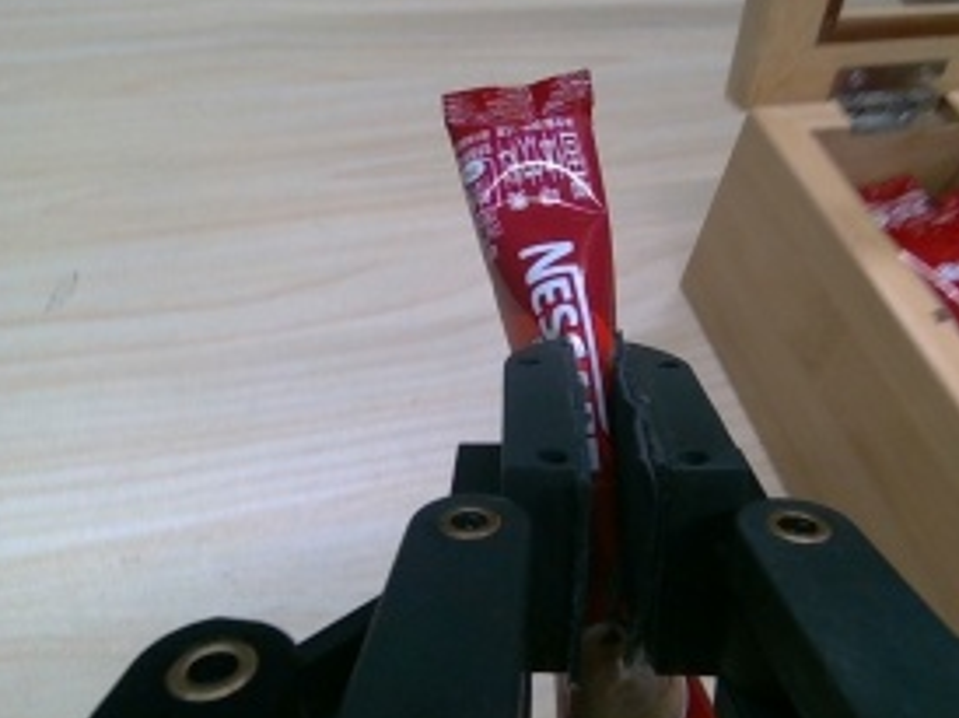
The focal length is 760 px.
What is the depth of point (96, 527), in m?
0.198
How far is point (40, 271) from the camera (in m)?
0.245
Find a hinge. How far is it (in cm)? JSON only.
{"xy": [887, 96], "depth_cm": 22.4}
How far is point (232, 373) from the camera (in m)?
0.230
